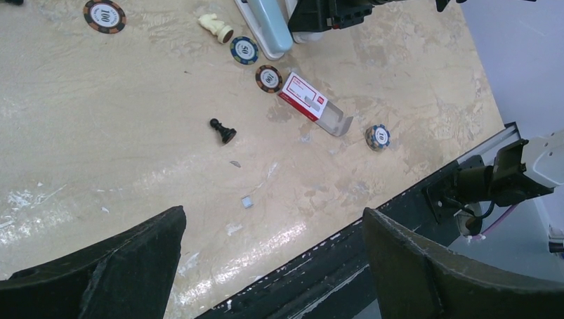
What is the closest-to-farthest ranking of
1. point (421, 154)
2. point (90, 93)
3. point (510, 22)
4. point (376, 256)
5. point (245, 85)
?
1. point (376, 256)
2. point (90, 93)
3. point (245, 85)
4. point (421, 154)
5. point (510, 22)

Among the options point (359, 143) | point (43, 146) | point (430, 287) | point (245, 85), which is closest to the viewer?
point (430, 287)

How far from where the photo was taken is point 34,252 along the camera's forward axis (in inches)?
10.73

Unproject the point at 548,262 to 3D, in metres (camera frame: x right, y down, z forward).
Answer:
(0.622, 0.239, 0.676)

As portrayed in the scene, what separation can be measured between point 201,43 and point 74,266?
0.354m

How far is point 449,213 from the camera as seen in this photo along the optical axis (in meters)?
0.531

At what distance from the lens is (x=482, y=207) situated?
572 millimetres

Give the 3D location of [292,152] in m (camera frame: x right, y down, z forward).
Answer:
(0.015, -0.010, 0.416)

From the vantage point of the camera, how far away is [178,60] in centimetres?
36.5

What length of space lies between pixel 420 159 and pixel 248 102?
1.097 feet

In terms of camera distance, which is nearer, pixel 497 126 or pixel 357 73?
pixel 357 73

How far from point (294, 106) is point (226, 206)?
0.551 ft

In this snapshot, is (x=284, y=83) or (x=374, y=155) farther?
(x=374, y=155)

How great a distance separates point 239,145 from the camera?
382mm

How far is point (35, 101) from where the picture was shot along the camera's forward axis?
0.293 meters

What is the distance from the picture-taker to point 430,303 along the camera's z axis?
0.077m

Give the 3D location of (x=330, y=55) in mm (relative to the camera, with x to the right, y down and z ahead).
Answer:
(77, -165, 481)

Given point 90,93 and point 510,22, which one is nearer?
point 90,93

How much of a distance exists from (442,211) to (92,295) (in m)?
0.559

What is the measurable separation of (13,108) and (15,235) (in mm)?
116

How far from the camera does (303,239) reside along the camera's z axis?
0.400m

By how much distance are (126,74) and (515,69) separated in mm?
791

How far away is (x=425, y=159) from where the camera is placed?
545 mm
